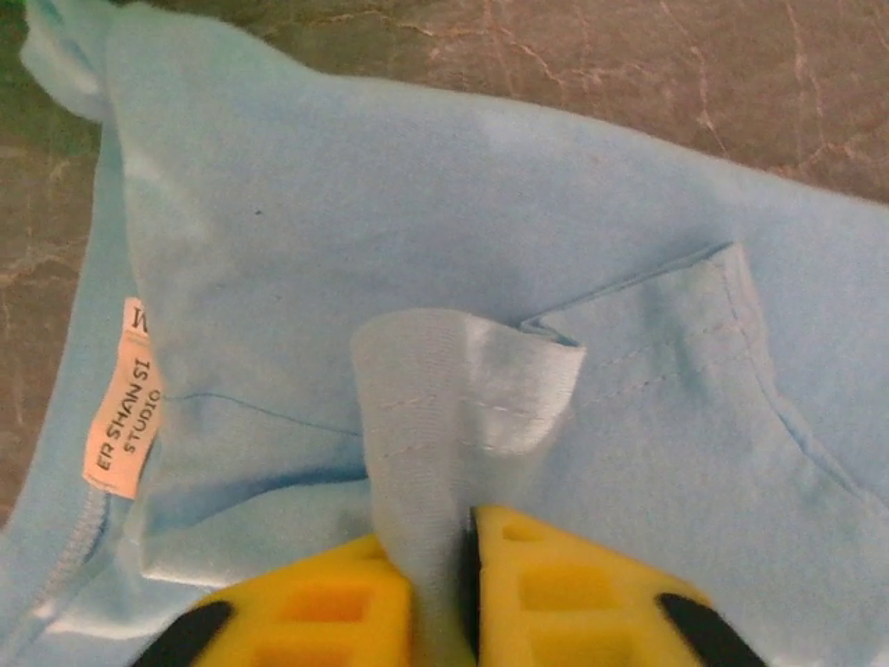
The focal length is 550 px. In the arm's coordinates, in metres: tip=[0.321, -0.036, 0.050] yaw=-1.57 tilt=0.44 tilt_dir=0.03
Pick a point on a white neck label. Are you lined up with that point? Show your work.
White neck label: pixel (122, 417)
Where the gripper would land: (444, 537)
Offset right in the image ≈ -0.078 m
Offset up in the image ≈ 0.016 m
Image right, in the arm's axes = (cos(yaw), sin(yaw)) = (cos(-1.57), sin(-1.57)) = (0.001, -1.000)
Image up, in the arm's axes = (-sin(yaw), cos(yaw)) = (1.000, 0.001)
Move = offset right × image right + offset up × image up = -0.078 × (0.001, -1.000) + 0.016 × (1.000, 0.001) = (0.016, 0.078) m
New position = tip + move = (0.321, -0.036) + (0.016, 0.078) = (0.337, 0.042) m
Length of the move = √(0.016² + 0.078²) = 0.080 m
Lined up (within 0.02 m)? 0.080 ≥ 0.02, so no
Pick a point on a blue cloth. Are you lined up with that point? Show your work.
Blue cloth: pixel (459, 389)
Where the gripper would land: (444, 537)
Offset right in the image ≈ 0.003 m
Offset up in the image ≈ 0.024 m
Image right, in the arm's axes = (cos(yaw), sin(yaw)) = (cos(-1.57), sin(-1.57)) = (0.001, -1.000)
Image up, in the arm's axes = (-sin(yaw), cos(yaw)) = (1.000, 0.001)
Move = offset right × image right + offset up × image up = 0.003 × (0.001, -1.000) + 0.024 × (1.000, 0.001) = (0.024, -0.003) m
New position = tip + move = (0.321, -0.036) + (0.024, -0.003) = (0.345, -0.039) m
Length of the move = √(0.024² + (-0.003)²) = 0.024 m
Lined up (within 0.02 m)? 0.024 ≥ 0.02, so no
